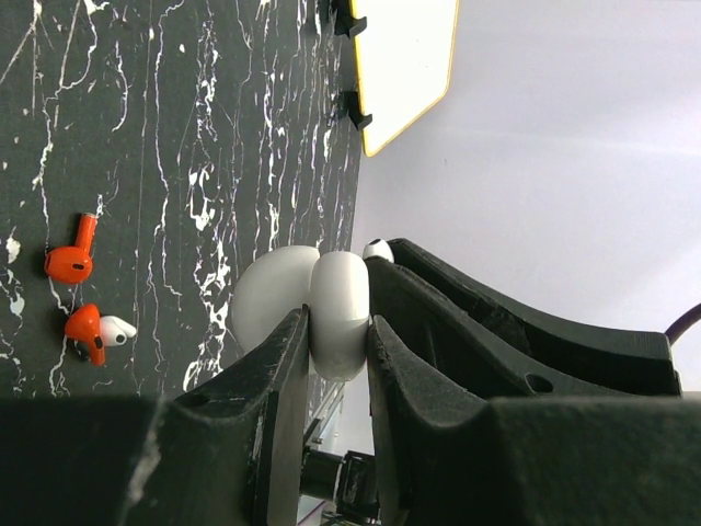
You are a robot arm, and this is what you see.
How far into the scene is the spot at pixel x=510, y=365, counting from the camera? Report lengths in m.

0.152 m

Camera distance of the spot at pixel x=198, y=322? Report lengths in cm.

29.9 cm

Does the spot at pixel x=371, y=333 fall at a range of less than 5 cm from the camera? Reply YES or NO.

NO

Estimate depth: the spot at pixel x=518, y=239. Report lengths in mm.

775 mm

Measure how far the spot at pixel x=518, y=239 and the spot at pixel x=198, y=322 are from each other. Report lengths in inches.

25.2 in

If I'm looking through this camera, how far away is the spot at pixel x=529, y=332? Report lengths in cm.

17.6 cm

